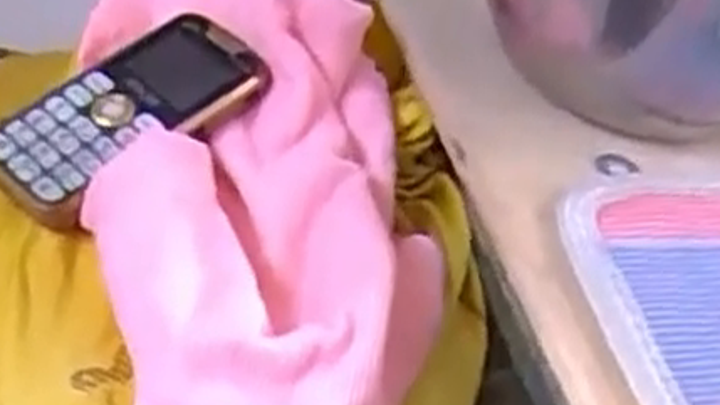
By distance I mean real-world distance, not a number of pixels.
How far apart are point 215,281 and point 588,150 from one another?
0.170 meters

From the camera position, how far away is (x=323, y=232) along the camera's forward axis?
20.69 inches

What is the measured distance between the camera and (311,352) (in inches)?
18.31

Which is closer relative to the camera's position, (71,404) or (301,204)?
(71,404)

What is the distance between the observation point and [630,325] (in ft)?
1.448

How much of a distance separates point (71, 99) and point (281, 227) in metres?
0.108

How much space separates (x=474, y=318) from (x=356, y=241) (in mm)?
97

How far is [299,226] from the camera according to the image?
53.5 centimetres

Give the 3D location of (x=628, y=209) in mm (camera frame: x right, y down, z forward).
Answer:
(107, 3, 496)

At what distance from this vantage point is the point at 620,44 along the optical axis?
1.803ft

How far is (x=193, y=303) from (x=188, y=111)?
9.9 cm

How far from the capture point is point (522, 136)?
535 mm

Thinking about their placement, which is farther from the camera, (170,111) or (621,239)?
(170,111)

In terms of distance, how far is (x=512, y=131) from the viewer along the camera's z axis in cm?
53.5

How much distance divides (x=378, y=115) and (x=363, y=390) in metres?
0.158

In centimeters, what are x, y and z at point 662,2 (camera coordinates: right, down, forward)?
(12.7, -8.4, 52.3)

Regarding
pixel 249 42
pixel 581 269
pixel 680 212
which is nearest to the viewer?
pixel 581 269

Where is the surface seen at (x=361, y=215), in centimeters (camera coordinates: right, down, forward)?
(0.1, 0.6, 52.7)

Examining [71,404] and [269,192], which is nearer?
[71,404]

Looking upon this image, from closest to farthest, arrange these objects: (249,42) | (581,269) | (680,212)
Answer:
1. (581,269)
2. (680,212)
3. (249,42)

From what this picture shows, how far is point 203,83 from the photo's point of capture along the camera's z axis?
0.545 m

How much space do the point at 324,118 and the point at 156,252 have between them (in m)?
0.113

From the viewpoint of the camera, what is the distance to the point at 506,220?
50.5 cm
